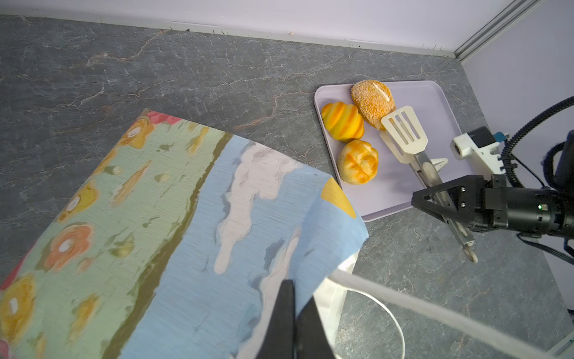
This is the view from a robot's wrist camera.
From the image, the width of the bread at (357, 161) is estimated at 71 mm.
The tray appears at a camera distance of 401 mm.
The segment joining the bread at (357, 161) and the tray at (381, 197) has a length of 100 mm.
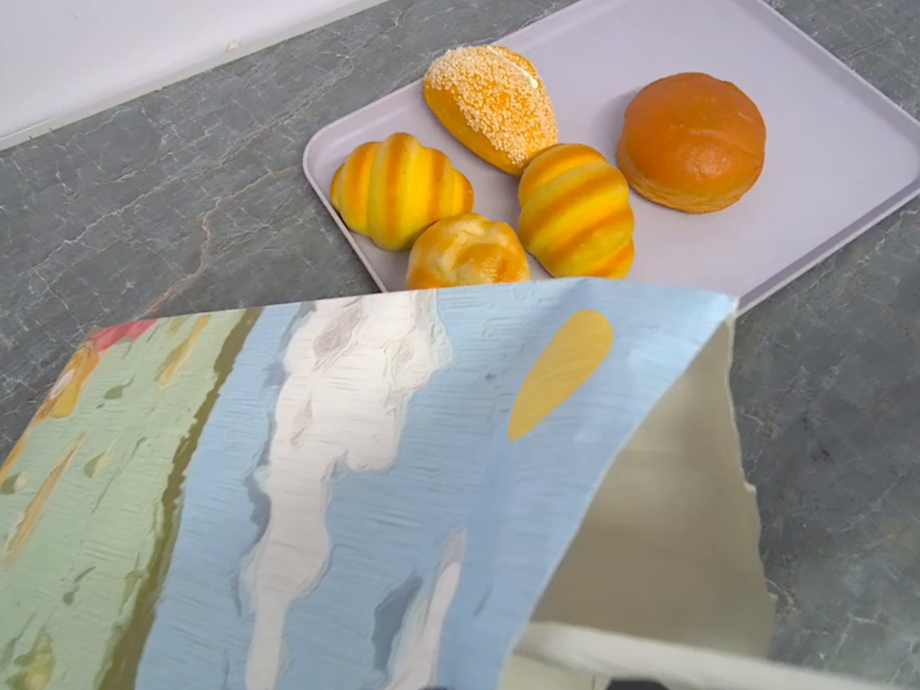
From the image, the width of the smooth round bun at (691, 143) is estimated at 88 mm.
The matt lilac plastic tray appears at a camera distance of 418 mm.
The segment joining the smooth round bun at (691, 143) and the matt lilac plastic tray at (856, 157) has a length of 141 mm.
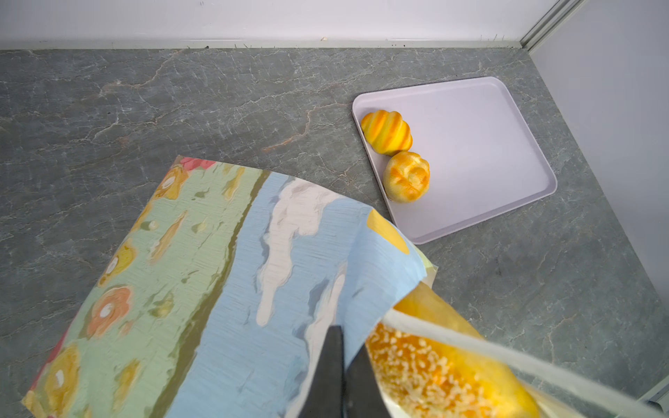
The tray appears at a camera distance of 457 mm.
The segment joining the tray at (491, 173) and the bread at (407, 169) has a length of 213 mm.
